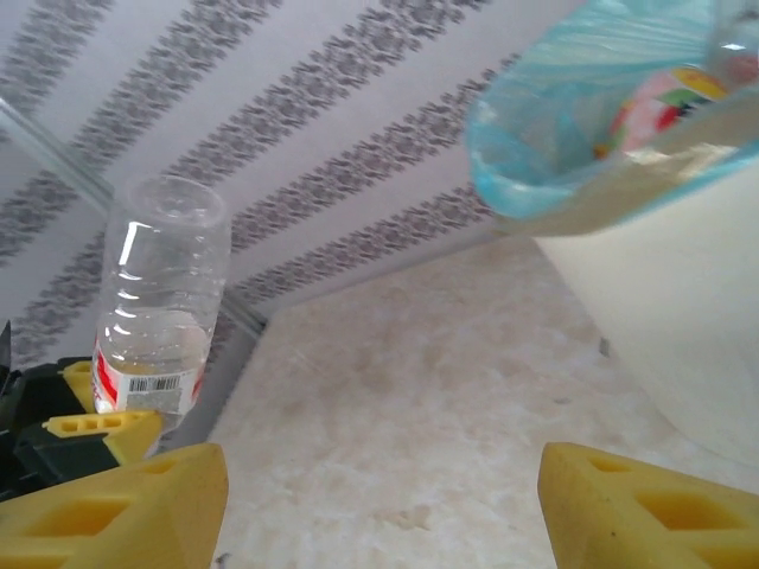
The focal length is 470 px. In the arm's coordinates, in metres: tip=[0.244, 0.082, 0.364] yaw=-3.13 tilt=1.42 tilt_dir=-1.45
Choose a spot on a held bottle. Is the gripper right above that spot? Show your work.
Held bottle: pixel (161, 298)
Going straight down, the gripper lands: below the picture
Gap right in the picture ≈ -0.145 m
Gap up in the picture ≈ 0.157 m
Picture right, in the arm's axes = (cos(yaw), sin(yaw)) = (cos(-3.13), sin(-3.13)) = (-1.000, -0.012)
Picture up, in the arm's axes = (-sin(yaw), cos(yaw)) = (0.012, -1.000)
Move = gap right * picture right + gap up * picture up = -0.145 * (-1.000, -0.012) + 0.157 * (0.012, -1.000) = (0.147, -0.155) m
Goal = tip + move = (0.244, 0.082) + (0.147, -0.155) = (0.391, -0.073) m
Length of the move = sqrt(0.147^2 + (-0.155)^2) = 0.214 m
Lined up (within 0.02 m)? 0.214 >= 0.02, so no
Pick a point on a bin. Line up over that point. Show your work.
Bin: pixel (664, 309)
Going straight down, the gripper lands: below the picture
Gap right in the picture ≈ 0.080 m
Gap up in the picture ≈ 0.133 m
Picture right, in the arm's axes = (cos(yaw), sin(yaw)) = (cos(-3.13), sin(-3.13)) = (-1.000, -0.012)
Picture up, in the arm's axes = (-sin(yaw), cos(yaw)) = (0.012, -1.000)
Move = gap right * picture right + gap up * picture up = 0.080 * (-1.000, -0.012) + 0.133 * (0.012, -1.000) = (-0.078, -0.134) m
Goal = tip + move = (0.244, 0.082) + (-0.078, -0.134) = (0.166, -0.052) m
Length of the move = sqrt((-0.078)^2 + (-0.134)^2) = 0.155 m
Lined up before moving (within 0.02 m)? 0.155 >= 0.02, so no
